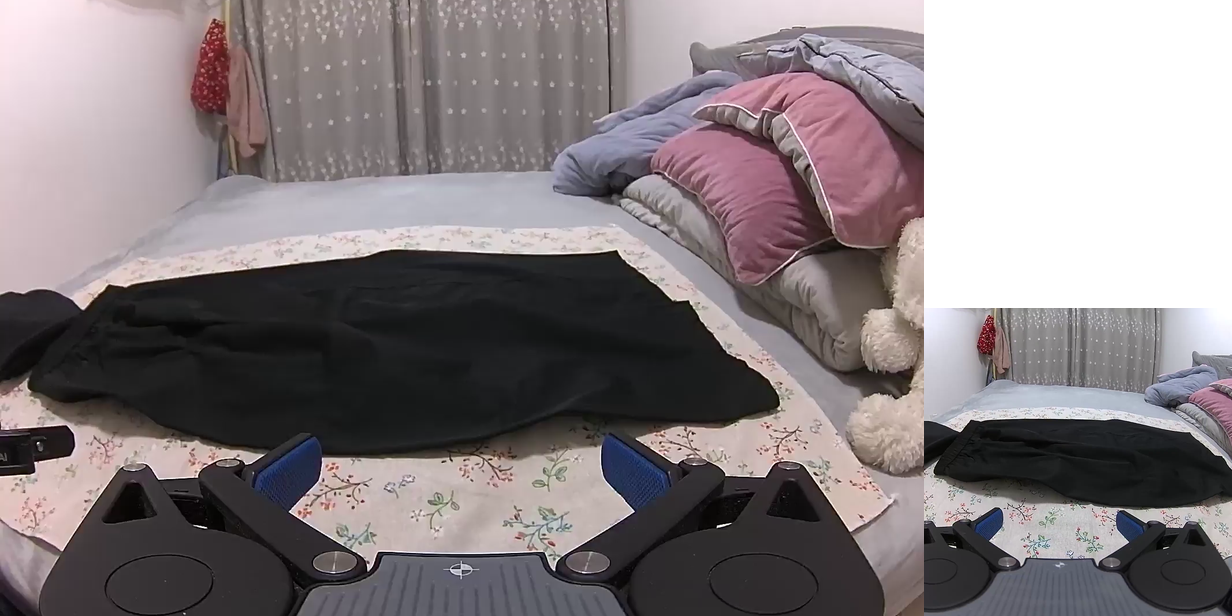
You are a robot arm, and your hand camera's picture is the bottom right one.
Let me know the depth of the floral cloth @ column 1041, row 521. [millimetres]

270 mm

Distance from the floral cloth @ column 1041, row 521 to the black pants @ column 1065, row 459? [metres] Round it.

0.16 m

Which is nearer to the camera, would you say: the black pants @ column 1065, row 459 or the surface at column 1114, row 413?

the black pants @ column 1065, row 459

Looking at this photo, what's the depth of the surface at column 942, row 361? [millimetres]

1090 mm

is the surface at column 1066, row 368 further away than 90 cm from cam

yes

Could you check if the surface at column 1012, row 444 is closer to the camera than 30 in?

yes

